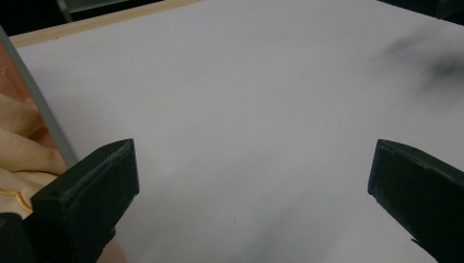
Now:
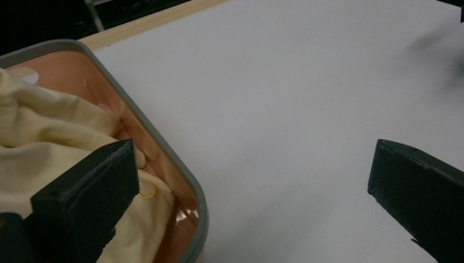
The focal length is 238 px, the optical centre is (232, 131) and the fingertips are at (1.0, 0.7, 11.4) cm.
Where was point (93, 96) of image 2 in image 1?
[17, 89]
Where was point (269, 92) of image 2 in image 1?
[236, 91]
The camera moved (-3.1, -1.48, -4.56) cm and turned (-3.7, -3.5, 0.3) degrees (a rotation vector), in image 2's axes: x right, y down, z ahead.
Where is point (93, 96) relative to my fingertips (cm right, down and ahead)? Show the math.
Match in image 1: (17, 89)
Lens distortion: small
Corrected for the turn = (17, 89) rotated by (3.7, 3.5, -0.3) degrees = (39, 77)
Disparity in x = 39 - 93 = -54 px
Pixels from centre = 39 - 232 = -193 px
Depth = (focal length * move right - pixels from centre * move ahead) / disparity = (238 * (-3.1) - (-193) * (-4.56)) / (-54) = (-737.8 - 880.08) / (-54) = -1617.88 / (-54) = 30.0 cm
Right of the camera = (x - centre x) * depth / focal length = (93 - 232) * 30.0 / 238 = -17.5 cm
Down from the camera = (y - centre y) * depth / focal length = (96 - 131) * 30.0 / 238 = -4.4 cm
Offset = (right, down, depth) - fingertips = (-17.5, -4.4, 30.0) - (1.0, 0.7, 11.4) = (-18.5, -5.1, 18.6) cm
Is that point where the fingertips would close? no
